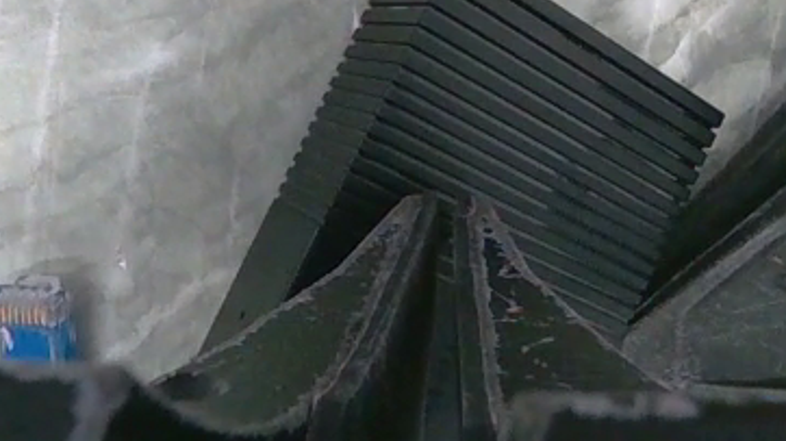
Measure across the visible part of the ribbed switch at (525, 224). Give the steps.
Actual size ≈ 6.7 cm
Edge pixels: (311, 123), (648, 283)
Size in pixels = sqrt((648 - 311)^2 + (283 - 123)^2) = 373 px
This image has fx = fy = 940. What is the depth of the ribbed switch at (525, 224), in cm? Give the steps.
Depth = focal length * actual size / size in pixels = 940 * 6.7 / 373 = 16.9 cm
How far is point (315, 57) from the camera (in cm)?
17.1
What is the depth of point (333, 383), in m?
0.075
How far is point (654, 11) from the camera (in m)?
0.203
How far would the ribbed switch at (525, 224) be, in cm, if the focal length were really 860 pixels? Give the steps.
Depth = focal length * actual size / size in pixels = 860 * 6.7 / 373 = 15.4 cm
